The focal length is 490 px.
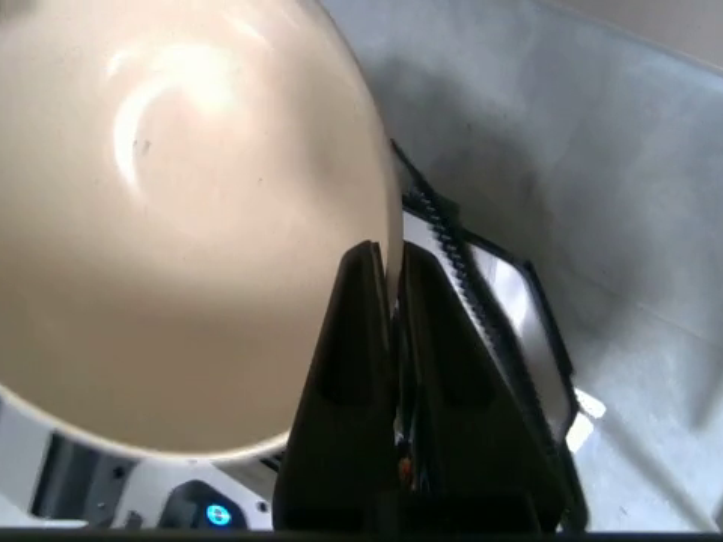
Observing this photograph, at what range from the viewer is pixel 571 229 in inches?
24.89

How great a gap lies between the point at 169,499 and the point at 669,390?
59.3cm

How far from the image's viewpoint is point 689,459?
626mm

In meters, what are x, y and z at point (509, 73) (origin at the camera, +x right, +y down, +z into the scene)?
(0.187, -0.251, 0.622)

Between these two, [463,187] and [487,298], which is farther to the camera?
[463,187]

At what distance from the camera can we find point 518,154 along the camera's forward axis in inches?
25.06

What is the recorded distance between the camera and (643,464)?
64.5 cm

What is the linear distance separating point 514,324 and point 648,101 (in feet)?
1.132

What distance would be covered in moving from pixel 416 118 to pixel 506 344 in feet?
1.187

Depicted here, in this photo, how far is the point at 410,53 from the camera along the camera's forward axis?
0.657m

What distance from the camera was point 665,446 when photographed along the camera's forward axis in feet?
2.077

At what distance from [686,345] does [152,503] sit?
0.613m

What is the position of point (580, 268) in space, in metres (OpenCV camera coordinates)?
(0.282, -0.003, 0.636)

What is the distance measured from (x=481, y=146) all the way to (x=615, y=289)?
25.0cm

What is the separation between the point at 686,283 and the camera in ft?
1.965

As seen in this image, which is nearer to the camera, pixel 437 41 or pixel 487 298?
pixel 487 298

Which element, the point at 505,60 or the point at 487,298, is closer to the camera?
the point at 487,298

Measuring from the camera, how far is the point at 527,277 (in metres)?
0.440

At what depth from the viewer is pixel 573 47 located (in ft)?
1.951

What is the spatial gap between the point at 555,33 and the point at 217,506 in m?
0.621

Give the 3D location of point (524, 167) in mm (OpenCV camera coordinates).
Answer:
(211, -133, 638)
